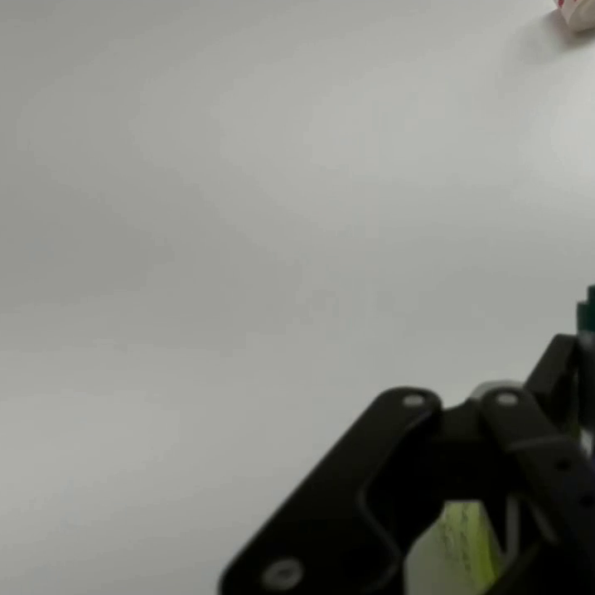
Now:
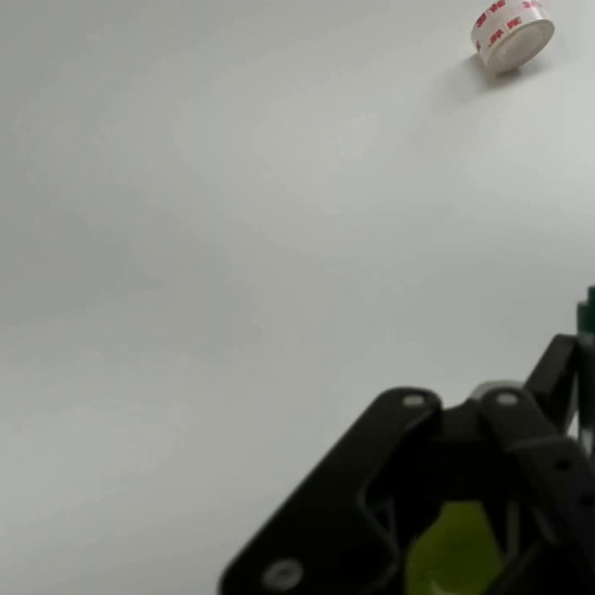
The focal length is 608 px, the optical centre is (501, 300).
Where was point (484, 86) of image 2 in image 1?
[561, 46]
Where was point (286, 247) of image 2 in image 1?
[362, 207]
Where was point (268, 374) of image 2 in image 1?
[347, 338]
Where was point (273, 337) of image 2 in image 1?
[351, 301]
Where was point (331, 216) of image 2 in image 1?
[407, 176]
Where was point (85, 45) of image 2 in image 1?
out of view
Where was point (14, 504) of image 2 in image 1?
[89, 467]
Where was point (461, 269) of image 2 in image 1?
[541, 236]
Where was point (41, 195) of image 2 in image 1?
[112, 145]
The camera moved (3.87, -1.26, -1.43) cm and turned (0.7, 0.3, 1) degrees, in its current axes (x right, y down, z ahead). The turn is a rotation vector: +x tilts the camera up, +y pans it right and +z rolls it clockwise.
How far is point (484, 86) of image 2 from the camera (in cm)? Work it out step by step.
In image 1: (561, 46)
Lens distortion: small
Without the rotation = (561, 46) rotated by (-0.7, -0.3, -1) degrees = (553, 54)
Disparity in x = 553 - 484 = 69 px
Pixels from centre = 553 - 501 = 52 px
Depth = (focal length * move right - pixels from centre * move ahead) / disparity = (608 * 3.87 - 52 * (-1.43)) / 69 = (2352.96 - (-74.36)) / 69 = 2427.32 / 69 = 35.2 cm
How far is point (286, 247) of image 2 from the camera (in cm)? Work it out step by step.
In image 1: (362, 207)
Lens distortion: small
Without the rotation = (362, 207) rotated by (-0.7, -0.3, -1) degrees = (357, 217)
Disparity in x = 357 - 286 = 71 px
Pixels from centre = 357 - 501 = -144 px
Depth = (focal length * move right - pixels from centre * move ahead) / disparity = (608 * 3.87 - (-144) * (-1.43)) / 71 = (2352.96 - 205.92) / 71 = 2147.04 / 71 = 30.2 cm
